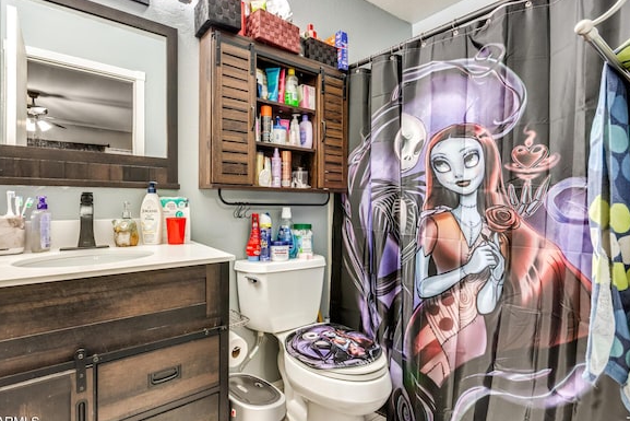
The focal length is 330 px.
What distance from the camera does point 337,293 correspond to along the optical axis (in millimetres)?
1939

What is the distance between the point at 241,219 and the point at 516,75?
130cm

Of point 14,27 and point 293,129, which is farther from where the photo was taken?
point 293,129

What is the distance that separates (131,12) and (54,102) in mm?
488

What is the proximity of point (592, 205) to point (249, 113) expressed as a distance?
1.27 meters

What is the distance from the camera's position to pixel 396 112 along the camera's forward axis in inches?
63.5

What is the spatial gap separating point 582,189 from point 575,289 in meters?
0.31

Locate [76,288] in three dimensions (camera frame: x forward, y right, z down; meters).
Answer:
(0.85, -0.61, 0.20)

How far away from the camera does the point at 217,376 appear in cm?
109

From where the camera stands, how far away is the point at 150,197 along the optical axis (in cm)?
135

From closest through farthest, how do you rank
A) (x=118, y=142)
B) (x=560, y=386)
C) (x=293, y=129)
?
(x=560, y=386)
(x=118, y=142)
(x=293, y=129)

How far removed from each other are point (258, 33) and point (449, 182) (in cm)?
106

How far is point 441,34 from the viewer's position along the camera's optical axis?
1418 millimetres

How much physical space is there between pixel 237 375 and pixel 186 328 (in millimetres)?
601

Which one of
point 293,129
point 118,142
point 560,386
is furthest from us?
point 293,129

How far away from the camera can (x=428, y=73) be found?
146 centimetres

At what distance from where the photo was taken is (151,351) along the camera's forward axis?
96 cm

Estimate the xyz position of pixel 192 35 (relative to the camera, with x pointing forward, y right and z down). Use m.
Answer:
(1.51, -0.56, -0.80)

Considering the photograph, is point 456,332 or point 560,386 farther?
point 456,332

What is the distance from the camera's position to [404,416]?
155cm

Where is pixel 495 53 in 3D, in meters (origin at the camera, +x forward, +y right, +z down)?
(1.25, 0.67, -0.58)

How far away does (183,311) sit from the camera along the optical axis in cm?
102

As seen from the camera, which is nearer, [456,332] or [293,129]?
[456,332]
